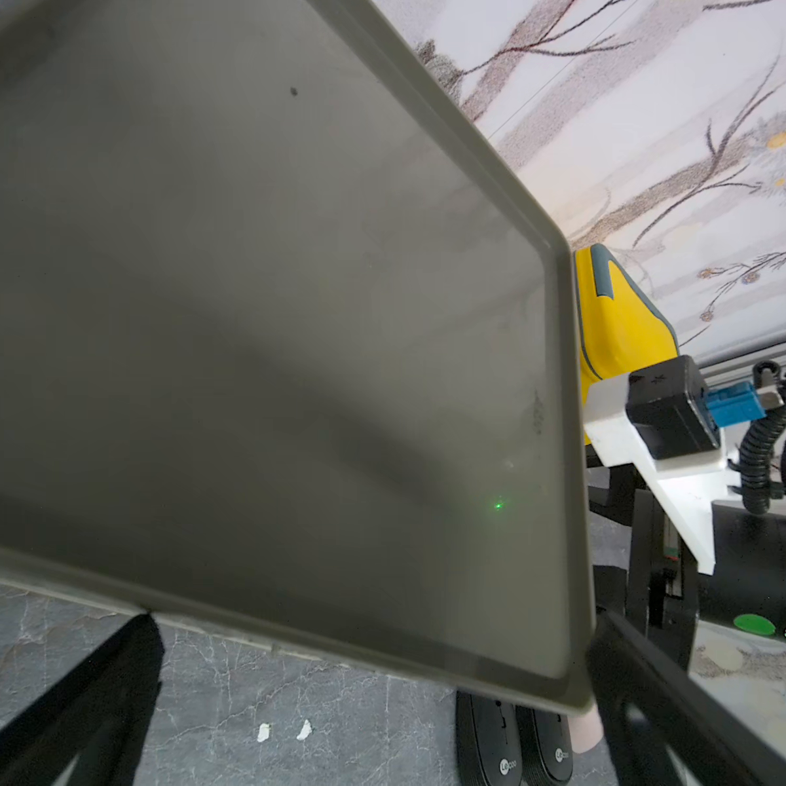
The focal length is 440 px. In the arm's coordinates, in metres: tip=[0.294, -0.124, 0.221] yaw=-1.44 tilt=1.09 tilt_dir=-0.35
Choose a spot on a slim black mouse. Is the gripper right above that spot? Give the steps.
Slim black mouse: at (488, 748)
Spot straight below the gripper: (321, 633)
Offset right in the picture ~ 0.281 m
Offset up in the picture ~ -0.091 m
Picture right, in the arm's axes = (cos(yaw), sin(yaw)) = (cos(-1.44), sin(-1.44)) = (0.130, -0.991)
Picture up, in the arm's axes = (-sin(yaw), cos(yaw)) = (0.991, 0.130)
Move = offset right * picture right + offset up * picture up = 0.281 * (0.130, -0.991) + (-0.091) * (0.991, 0.130) = (-0.054, -0.290) m
Target = tip + move = (0.294, -0.124) + (-0.054, -0.290) = (0.240, -0.414) m
Length of the move = sqrt((-0.054)**2 + (-0.290)**2) = 0.295 m
Lined up (within 0.02 m)? 0.295 >= 0.02, so no
